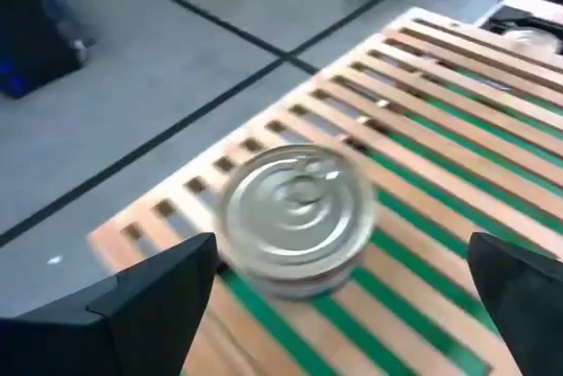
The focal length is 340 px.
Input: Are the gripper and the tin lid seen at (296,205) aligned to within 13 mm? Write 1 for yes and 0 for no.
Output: 0
